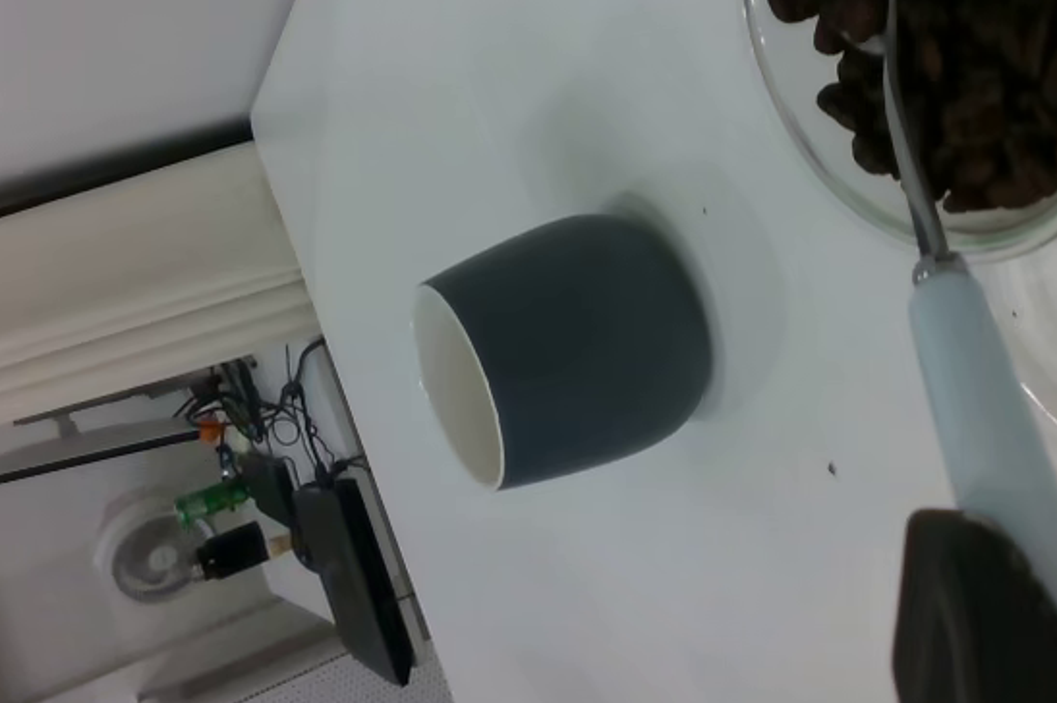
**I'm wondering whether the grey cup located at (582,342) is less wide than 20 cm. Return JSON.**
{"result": true}

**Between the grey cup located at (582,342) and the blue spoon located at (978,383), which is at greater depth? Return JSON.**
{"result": "grey cup"}

